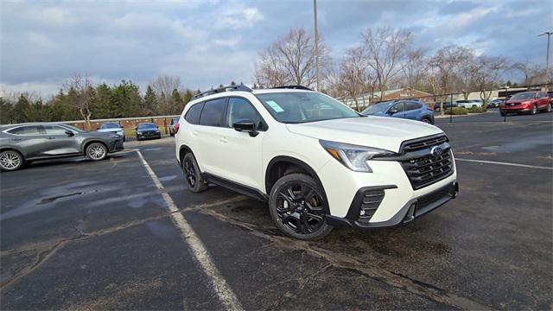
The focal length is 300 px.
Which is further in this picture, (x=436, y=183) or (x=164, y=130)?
(x=164, y=130)

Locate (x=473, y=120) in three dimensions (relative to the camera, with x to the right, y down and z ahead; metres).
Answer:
(13.13, -2.33, 20.05)

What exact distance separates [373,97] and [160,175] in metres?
39.3

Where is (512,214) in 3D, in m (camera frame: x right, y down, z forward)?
(3.04, 0.76, 3.88)

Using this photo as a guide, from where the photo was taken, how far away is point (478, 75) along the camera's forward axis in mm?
50531

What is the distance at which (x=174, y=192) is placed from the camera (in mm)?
5867

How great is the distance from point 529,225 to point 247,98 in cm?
379

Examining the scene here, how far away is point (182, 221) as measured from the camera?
166 inches

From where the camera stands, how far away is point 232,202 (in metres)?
4.99

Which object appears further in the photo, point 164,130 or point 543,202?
point 164,130

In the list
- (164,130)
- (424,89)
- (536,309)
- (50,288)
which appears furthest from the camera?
(424,89)

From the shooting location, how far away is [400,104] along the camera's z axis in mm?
13664

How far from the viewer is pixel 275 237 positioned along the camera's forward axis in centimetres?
357

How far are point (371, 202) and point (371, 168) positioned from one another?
32 cm

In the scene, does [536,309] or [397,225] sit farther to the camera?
[397,225]

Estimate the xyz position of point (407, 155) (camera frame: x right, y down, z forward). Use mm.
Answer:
(1244, 4, 2865)

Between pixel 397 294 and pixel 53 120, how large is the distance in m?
61.3

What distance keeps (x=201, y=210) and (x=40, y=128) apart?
949 cm

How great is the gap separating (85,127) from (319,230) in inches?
1760

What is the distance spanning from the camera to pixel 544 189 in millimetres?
4805

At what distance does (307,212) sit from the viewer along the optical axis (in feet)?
10.8

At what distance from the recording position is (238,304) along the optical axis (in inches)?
93.7

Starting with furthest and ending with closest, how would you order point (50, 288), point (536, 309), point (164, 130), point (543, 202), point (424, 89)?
point (424, 89)
point (164, 130)
point (543, 202)
point (50, 288)
point (536, 309)
